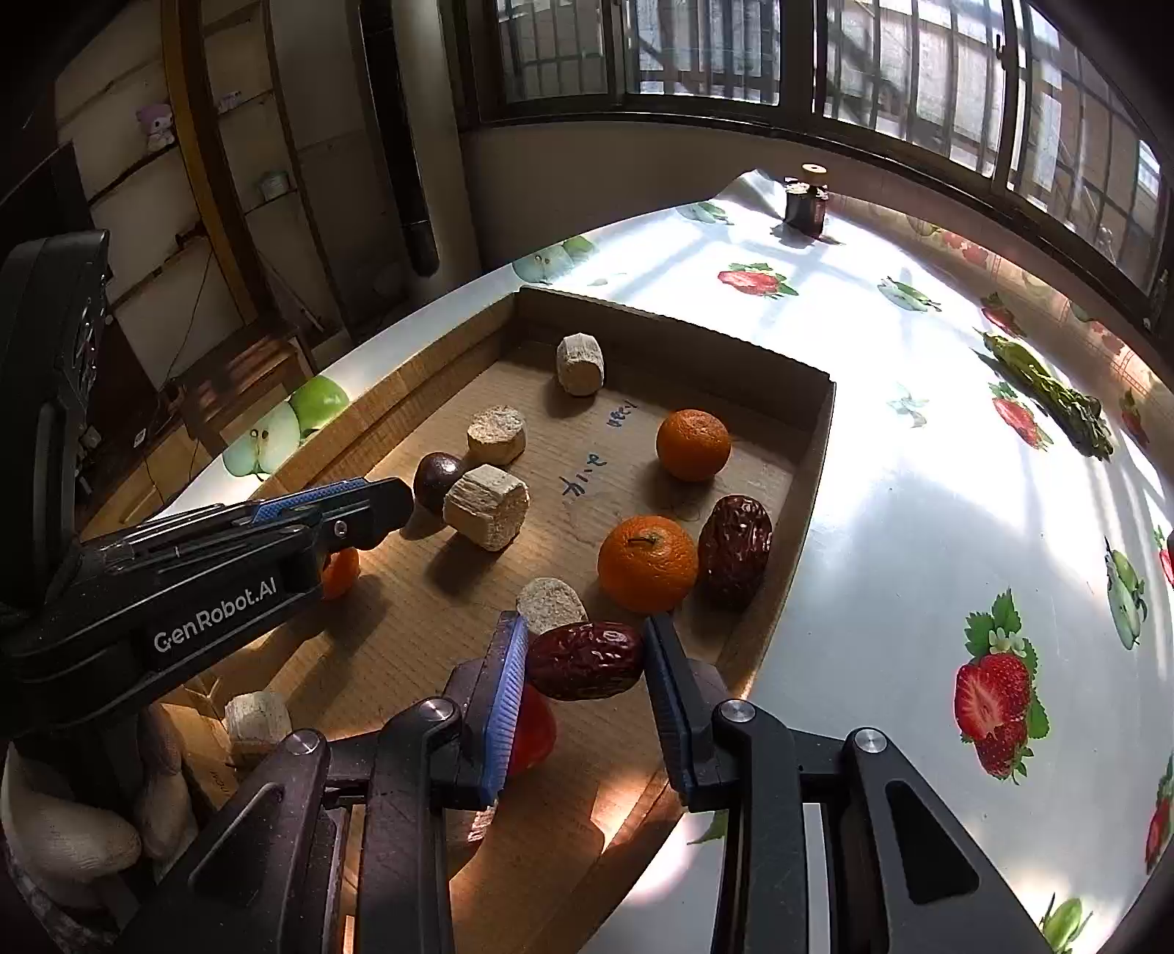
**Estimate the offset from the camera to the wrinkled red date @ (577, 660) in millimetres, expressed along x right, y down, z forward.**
(-1, 39, 110)

